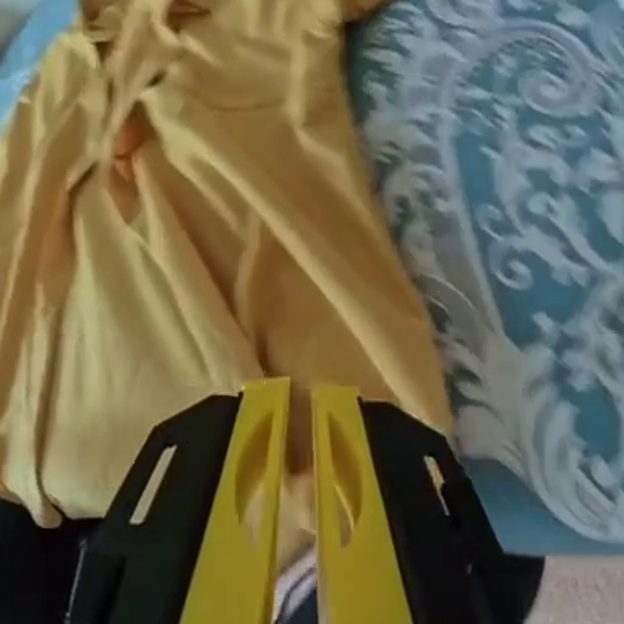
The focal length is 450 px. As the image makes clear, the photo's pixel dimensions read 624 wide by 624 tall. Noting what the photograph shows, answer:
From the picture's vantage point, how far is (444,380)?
248 millimetres

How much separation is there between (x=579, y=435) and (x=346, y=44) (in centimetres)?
32.3

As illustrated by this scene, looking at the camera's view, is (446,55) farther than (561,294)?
Yes

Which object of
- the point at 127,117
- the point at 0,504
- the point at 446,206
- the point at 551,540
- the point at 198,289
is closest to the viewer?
the point at 551,540

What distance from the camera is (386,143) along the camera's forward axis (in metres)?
0.30

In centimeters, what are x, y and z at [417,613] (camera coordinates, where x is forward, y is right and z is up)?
(5.8, 1.7, -4.5)

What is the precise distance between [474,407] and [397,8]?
0.30m

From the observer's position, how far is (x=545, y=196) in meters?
0.24

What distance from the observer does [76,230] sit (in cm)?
50.3

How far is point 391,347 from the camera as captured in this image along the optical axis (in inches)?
9.32

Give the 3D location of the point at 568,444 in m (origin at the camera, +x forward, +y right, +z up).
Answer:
(0.205, 0.133, -0.063)

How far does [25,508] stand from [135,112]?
552 mm

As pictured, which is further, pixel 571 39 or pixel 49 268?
pixel 49 268

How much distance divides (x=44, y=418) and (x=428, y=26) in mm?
576

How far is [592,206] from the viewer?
225mm

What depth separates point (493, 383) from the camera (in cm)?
23.4

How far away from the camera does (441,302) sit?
26.1 cm

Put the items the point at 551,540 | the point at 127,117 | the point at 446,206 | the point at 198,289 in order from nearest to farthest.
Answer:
the point at 551,540 < the point at 446,206 < the point at 198,289 < the point at 127,117

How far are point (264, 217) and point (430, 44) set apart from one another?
6.91 inches

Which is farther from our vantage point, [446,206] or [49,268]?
[49,268]

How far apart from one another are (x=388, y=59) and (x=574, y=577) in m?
0.81

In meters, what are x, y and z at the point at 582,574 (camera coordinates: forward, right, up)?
(0.614, 0.478, -0.428)

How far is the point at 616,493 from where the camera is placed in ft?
0.62
